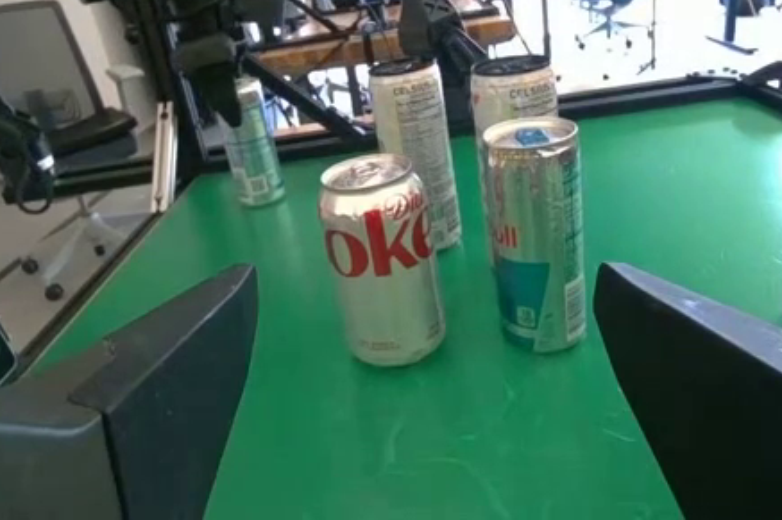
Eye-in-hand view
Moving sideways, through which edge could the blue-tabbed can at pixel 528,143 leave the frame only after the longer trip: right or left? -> left
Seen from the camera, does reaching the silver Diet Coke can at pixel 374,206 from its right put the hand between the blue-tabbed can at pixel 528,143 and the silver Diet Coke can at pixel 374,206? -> yes
